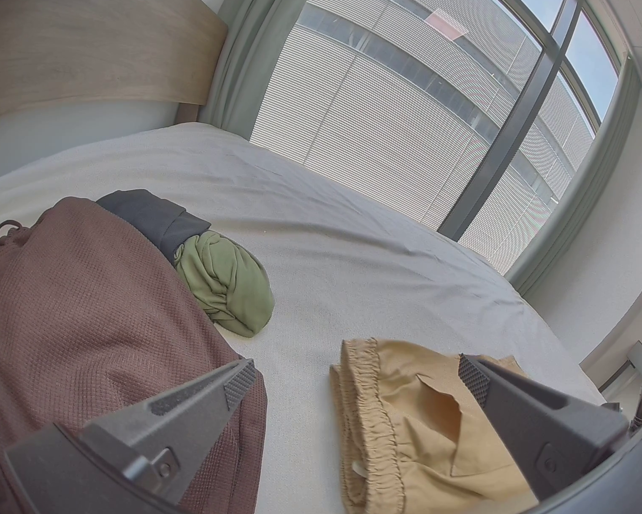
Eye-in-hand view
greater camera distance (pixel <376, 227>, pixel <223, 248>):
Pixel <376, 227>.
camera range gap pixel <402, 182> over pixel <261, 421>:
105.6 centimeters.
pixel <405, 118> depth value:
100.7 centimeters.
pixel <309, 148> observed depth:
109.6 centimeters.
